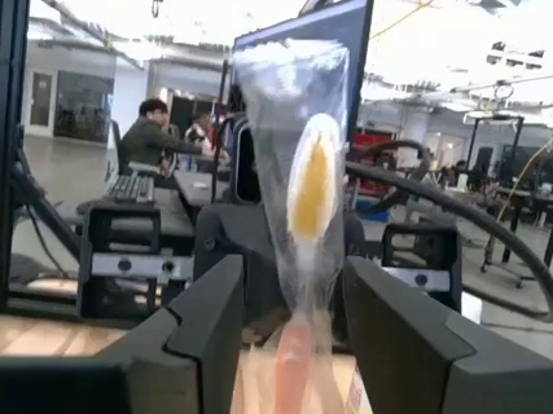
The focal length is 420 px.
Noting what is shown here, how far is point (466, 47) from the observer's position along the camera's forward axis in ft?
16.114

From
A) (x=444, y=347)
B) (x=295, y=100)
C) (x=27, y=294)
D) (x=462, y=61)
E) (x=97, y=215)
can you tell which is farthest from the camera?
(x=462, y=61)

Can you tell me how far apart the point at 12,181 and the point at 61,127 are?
488.5 cm

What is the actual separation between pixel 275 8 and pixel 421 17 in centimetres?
153.3

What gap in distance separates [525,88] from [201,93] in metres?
3.725

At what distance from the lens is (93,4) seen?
4.588 meters

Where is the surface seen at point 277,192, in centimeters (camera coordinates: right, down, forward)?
(0.0, -0.4, 11.2)

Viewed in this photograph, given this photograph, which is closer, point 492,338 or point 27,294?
point 492,338

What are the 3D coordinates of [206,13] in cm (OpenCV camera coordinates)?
(-78.9, -217.3, 464.7)

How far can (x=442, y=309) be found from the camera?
0.249ft

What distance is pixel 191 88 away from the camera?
15.927 feet

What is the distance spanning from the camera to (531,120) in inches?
196.34

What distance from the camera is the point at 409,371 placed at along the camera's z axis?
0.071m

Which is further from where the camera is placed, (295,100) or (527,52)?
(527,52)

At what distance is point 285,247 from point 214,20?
199.88 inches

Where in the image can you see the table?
(34, 338)

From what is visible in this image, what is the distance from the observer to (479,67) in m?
5.084

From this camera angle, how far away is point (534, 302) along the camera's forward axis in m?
4.039
